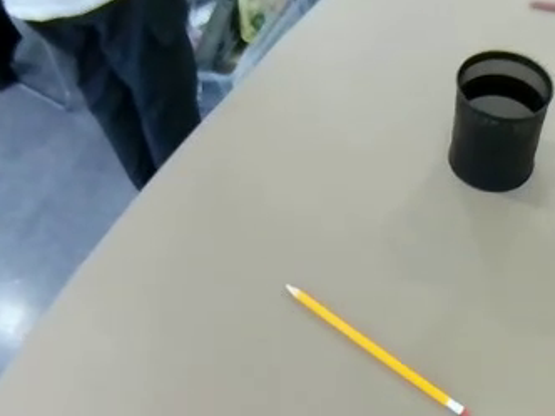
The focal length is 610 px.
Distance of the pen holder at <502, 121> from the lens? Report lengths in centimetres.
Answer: 46 cm.
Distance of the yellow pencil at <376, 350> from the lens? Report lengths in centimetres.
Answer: 46 cm.
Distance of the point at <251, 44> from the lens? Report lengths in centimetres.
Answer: 191 cm.
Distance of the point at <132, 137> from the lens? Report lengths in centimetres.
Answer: 140 cm.
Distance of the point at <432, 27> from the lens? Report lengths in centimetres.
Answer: 68 cm.
